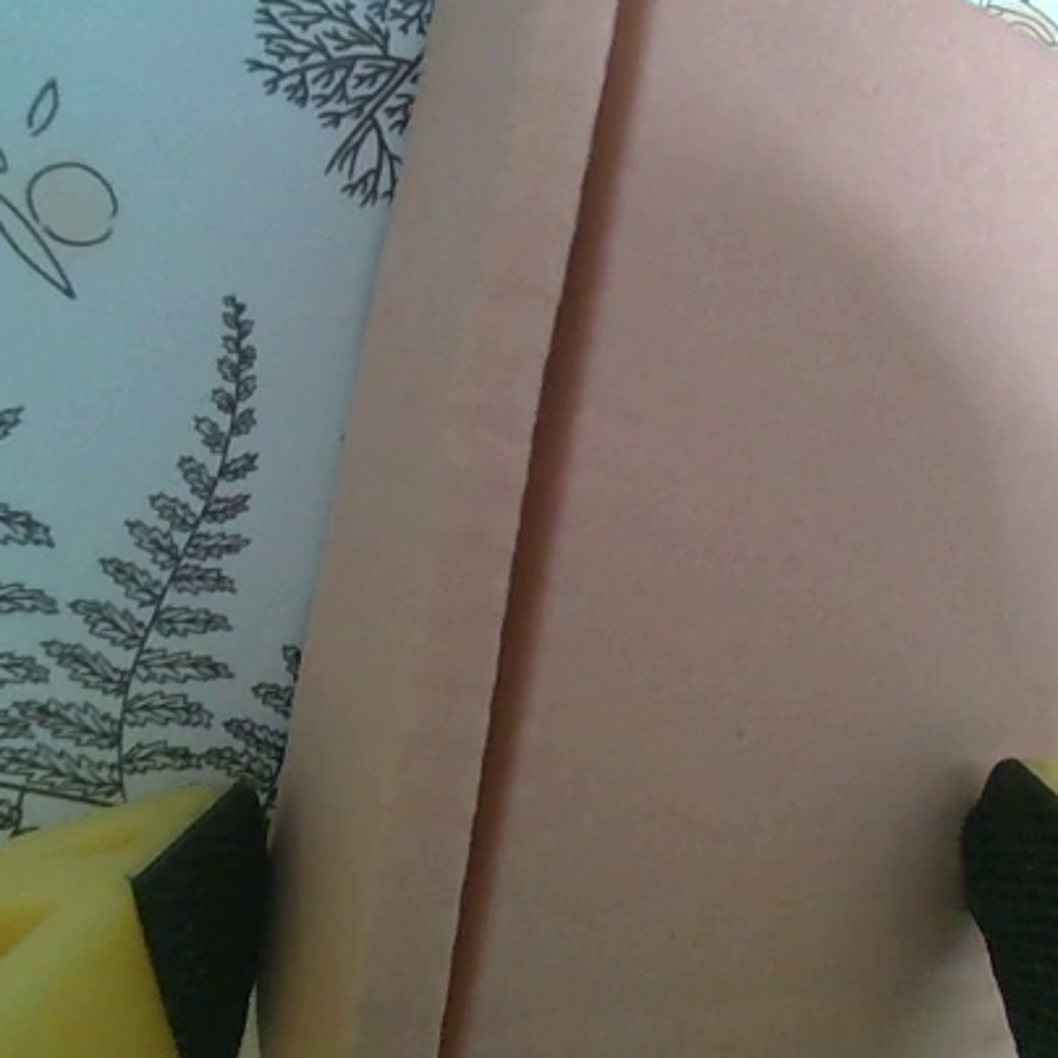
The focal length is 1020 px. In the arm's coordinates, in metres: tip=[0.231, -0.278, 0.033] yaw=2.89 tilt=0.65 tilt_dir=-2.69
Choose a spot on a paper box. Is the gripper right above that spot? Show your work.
Paper box: at (865, 415)
Spot straight below the gripper: (623, 827)
Gap right in the image ≈ 0.014 m
Gap up in the image ≈ 0.038 m
Image right, in the arm's axes = (cos(yaw), sin(yaw)) = (cos(2.89), sin(2.89)) = (-0.969, 0.249)
Image up, in the arm's axes = (-sin(yaw), cos(yaw)) = (-0.249, -0.969)
Move = gap right × image right + gap up × image up = 0.014 × (-0.969, 0.249) + 0.038 × (-0.249, -0.969) = (-0.023, -0.033) m
Goal = tip + move = (0.231, -0.278) + (-0.023, -0.033) = (0.208, -0.311) m
Length of the move = √((-0.023)² + (-0.033)²) = 0.040 m
Lined up (within 0.02 m)? 0.040 ≥ 0.02, so no
